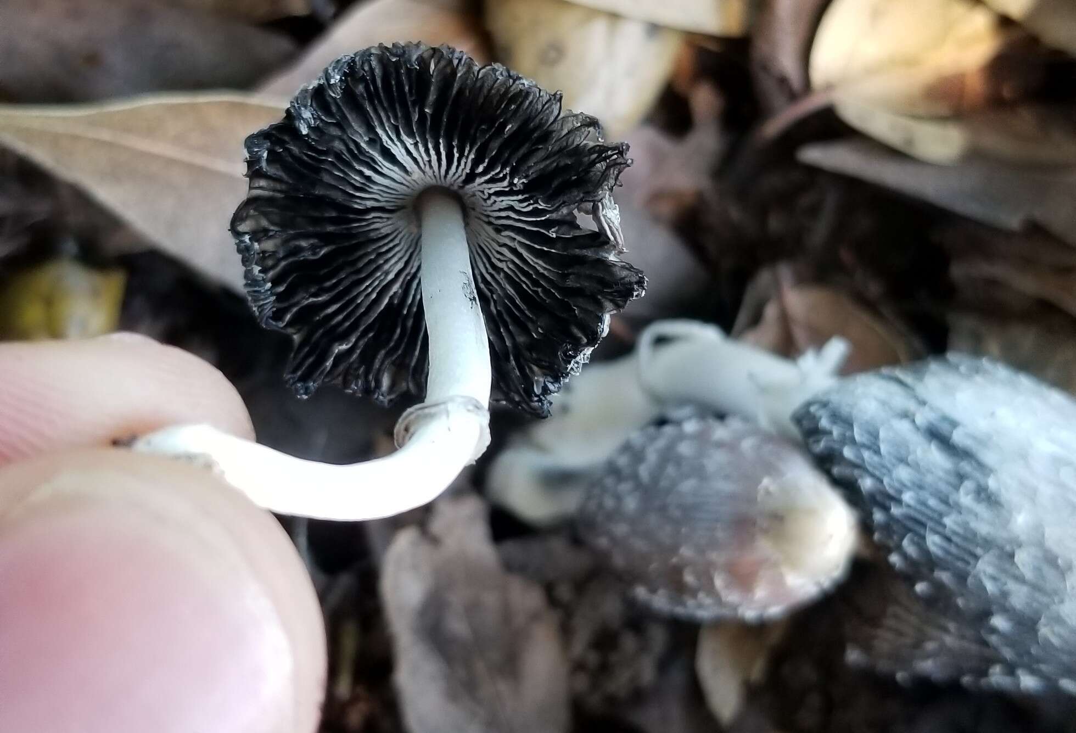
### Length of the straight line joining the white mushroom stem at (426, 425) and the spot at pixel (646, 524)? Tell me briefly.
approx 0.029 m

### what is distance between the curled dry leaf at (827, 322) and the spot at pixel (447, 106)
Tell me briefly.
Roughly 0.066 m.

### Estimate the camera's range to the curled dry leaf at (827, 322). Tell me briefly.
Somewhere near 0.141 m.

